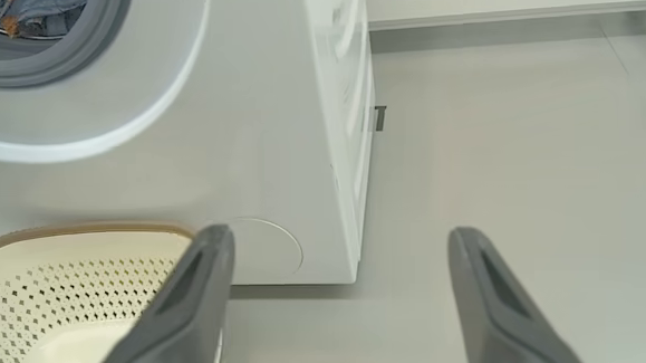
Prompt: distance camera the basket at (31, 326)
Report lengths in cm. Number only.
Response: 61.4

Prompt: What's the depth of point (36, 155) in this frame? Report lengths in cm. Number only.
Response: 53.6

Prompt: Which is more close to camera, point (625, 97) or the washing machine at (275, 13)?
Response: washing machine at (275, 13)

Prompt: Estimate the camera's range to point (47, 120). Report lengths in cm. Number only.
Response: 52.3

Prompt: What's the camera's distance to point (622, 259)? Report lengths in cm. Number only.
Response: 62.1

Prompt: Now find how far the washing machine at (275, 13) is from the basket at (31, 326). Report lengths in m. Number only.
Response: 0.462

